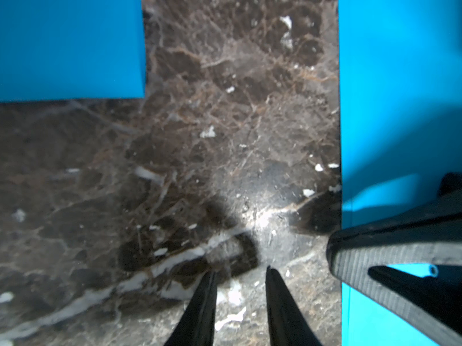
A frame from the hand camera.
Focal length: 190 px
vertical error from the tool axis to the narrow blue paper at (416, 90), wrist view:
Up 0.076 m.
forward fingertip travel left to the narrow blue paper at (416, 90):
0.049 m.
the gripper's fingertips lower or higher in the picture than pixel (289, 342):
Higher.
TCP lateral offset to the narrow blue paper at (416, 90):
Right 0.096 m.
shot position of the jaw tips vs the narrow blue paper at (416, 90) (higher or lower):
Lower.
